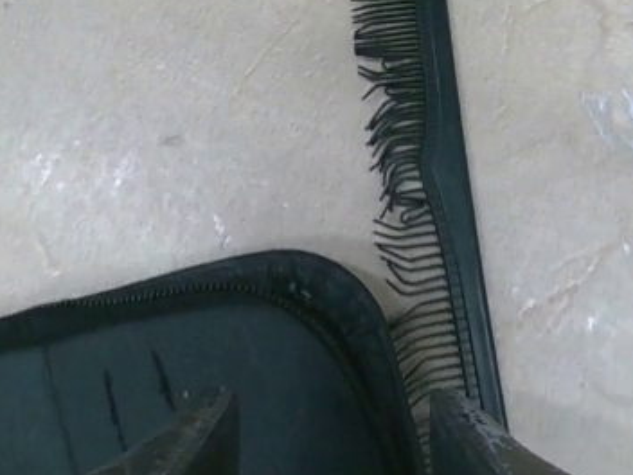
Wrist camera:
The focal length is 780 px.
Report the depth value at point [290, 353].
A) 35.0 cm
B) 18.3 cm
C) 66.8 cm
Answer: B
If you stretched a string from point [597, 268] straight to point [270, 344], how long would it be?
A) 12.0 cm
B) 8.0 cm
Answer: B
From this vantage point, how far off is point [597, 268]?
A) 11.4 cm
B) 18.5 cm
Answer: B
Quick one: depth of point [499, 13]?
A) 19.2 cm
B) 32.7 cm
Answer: A
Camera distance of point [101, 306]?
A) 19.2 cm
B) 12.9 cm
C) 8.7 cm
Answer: A
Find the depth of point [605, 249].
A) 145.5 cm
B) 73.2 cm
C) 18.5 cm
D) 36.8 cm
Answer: C
